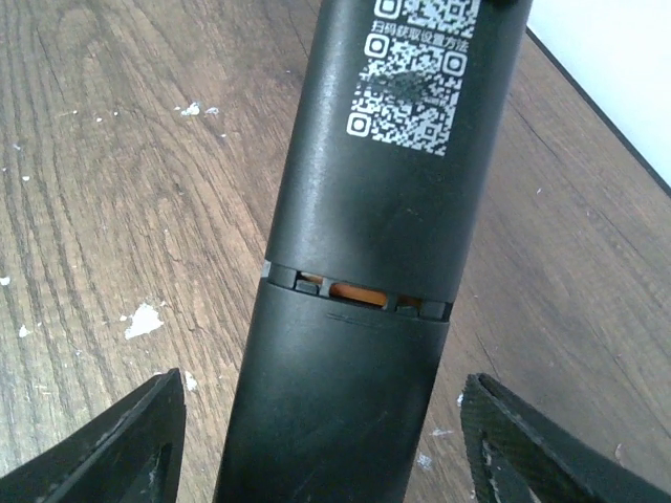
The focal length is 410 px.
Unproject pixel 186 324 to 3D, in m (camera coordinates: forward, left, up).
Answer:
(0.232, 0.084, -0.042)

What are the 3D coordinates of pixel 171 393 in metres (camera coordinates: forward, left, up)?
(0.086, 0.034, -0.030)

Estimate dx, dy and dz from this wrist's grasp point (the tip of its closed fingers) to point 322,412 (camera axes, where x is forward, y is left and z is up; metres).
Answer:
(-0.017, 0.004, 0.004)

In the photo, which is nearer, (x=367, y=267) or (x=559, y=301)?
(x=367, y=267)

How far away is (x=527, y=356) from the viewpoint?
0.268 metres

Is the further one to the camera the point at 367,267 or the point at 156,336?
the point at 156,336

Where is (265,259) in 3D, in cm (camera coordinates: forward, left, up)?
(8.2, 1.4, -0.2)

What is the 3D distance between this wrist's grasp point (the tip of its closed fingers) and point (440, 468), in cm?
16.6

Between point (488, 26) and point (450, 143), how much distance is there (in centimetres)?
2.2

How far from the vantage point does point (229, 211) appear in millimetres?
271

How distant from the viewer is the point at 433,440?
231 millimetres

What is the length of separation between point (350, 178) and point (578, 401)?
0.265m

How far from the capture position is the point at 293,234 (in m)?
0.078

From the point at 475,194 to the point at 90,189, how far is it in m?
0.257

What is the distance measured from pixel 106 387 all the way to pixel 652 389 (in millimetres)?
342

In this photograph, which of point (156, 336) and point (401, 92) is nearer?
point (401, 92)

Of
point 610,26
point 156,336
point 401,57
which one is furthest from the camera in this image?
point 610,26

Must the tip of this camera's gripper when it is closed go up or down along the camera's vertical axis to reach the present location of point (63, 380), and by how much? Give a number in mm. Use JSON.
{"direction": "down", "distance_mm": 32}

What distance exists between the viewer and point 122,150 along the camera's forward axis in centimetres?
27.5

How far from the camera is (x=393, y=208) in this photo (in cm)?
7.5

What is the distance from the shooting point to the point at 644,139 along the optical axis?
1.353 ft

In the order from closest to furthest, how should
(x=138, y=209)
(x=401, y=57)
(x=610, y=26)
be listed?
1. (x=401, y=57)
2. (x=138, y=209)
3. (x=610, y=26)

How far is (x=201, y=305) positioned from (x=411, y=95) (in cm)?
19.8

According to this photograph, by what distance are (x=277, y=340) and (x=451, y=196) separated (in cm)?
4.2

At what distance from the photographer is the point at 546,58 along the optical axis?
43.3 cm

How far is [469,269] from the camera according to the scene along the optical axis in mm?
289

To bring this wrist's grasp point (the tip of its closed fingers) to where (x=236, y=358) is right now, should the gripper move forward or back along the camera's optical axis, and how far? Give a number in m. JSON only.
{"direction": "forward", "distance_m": 0.135}
